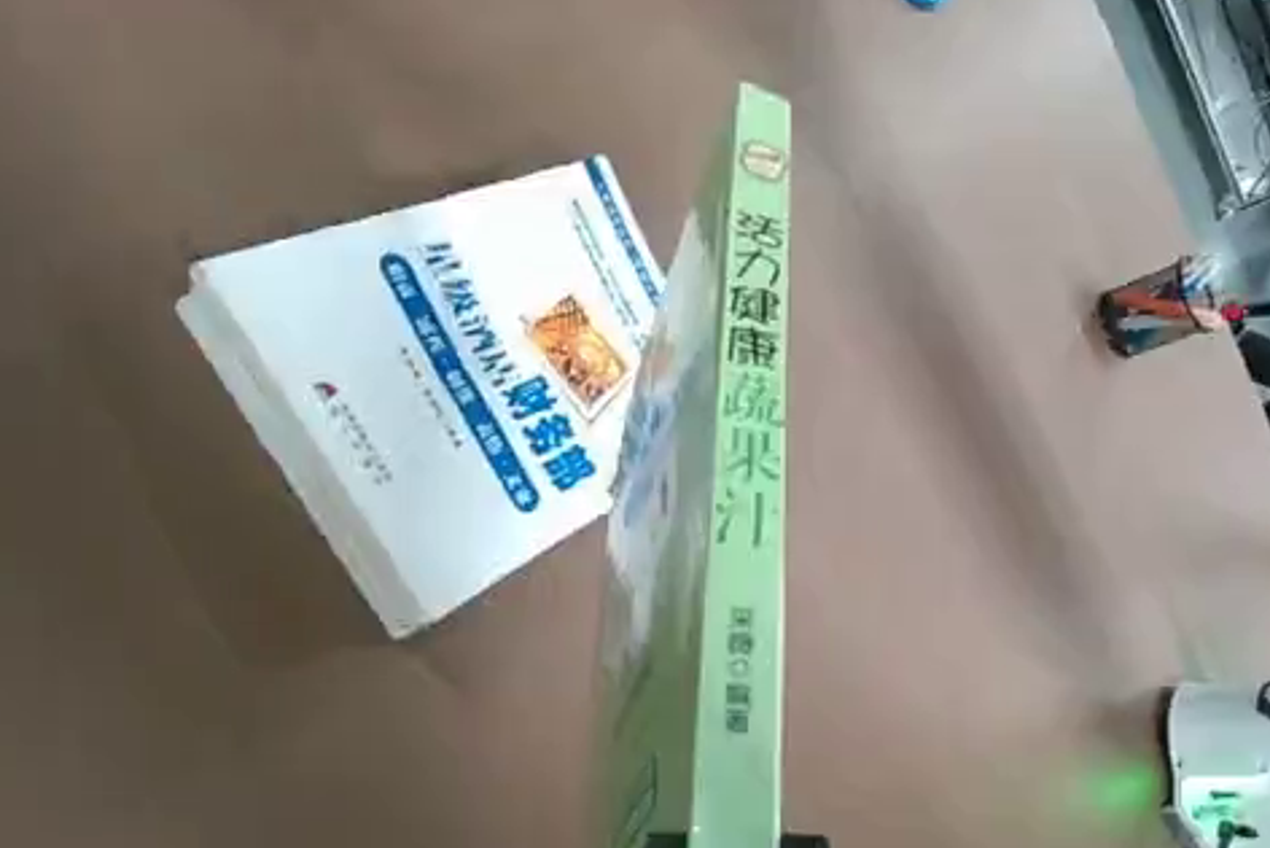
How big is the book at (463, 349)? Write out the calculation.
Physical span ≈ 16.9 cm
Endpoints: (378, 216), (578, 526)
Apparent span = √((578 - 378)² + (526 - 216)²) = 369 px
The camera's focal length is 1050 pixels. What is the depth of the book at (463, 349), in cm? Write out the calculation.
Depth = focal length · physical span / apparent span = 1050 · 16.9 / 369 = 48.1 cm
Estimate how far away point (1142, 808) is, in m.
0.969
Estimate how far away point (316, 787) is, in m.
0.441
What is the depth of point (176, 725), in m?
0.408
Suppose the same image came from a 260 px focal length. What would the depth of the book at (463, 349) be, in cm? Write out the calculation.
Depth = focal length · physical span / apparent span = 260 · 16.9 / 369 = 11.9 cm
